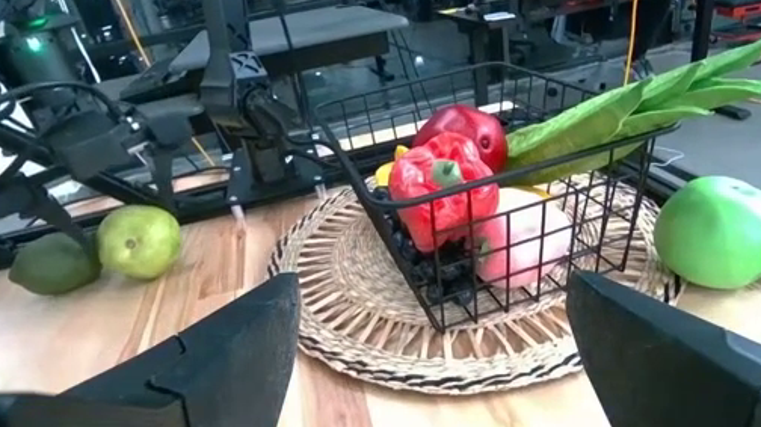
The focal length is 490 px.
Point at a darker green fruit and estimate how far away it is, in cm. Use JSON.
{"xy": [53, 263], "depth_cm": 48.1}
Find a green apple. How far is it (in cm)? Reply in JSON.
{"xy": [719, 230], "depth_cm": 33.6}
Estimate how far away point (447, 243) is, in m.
0.362
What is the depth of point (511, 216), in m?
0.341
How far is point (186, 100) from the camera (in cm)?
95.4
